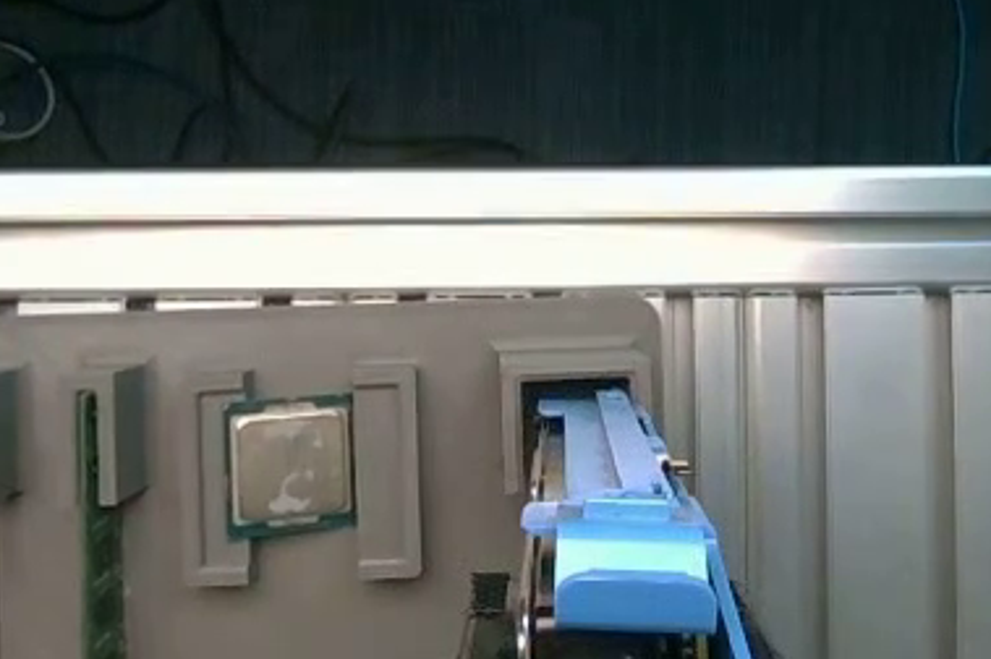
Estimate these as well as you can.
Hey, in this wrist-cam shot, is the grey tray near (x=432, y=362) down or up from the processor chip near (x=288, y=466)? Format: JSON

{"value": "up"}

I need to know whether the processor chip near (x=288, y=466) is too wide for fingers that open to 2cm. Is it? Format: JSON

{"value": true}

Horizontally speaking, does the processor chip near (x=288, y=466) need to move left or right to be in the middle of the image? Format: JSON

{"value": "right"}

